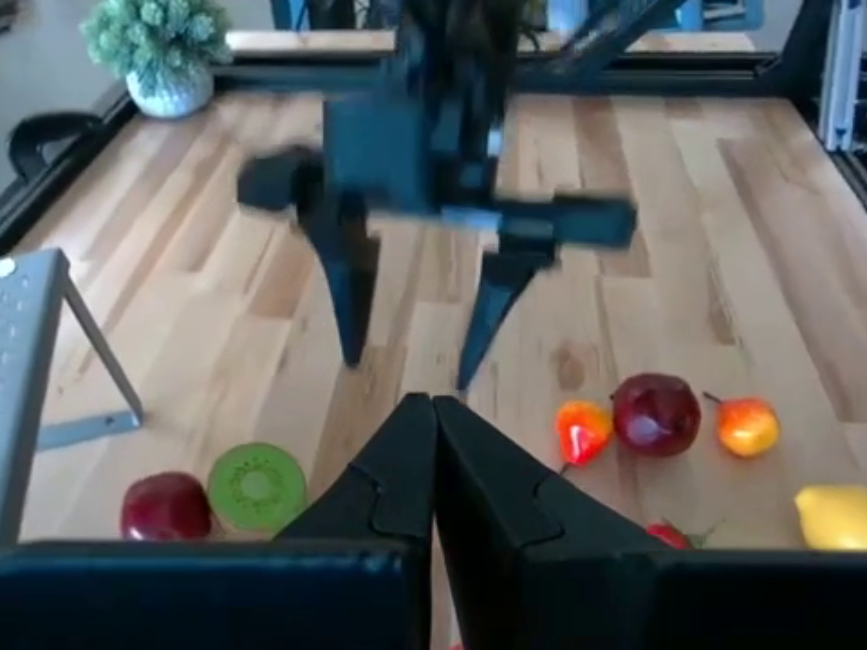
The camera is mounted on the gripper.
As a shutter curtain closes across the frame starting from the right, which is hidden last, the small orange fruit at (582, 417) or the yellow lemon?
the small orange fruit
Bucketing x into two bins where bin 0 is the right half, which does the yellow lemon fall in, column 1 or column 0?
column 0
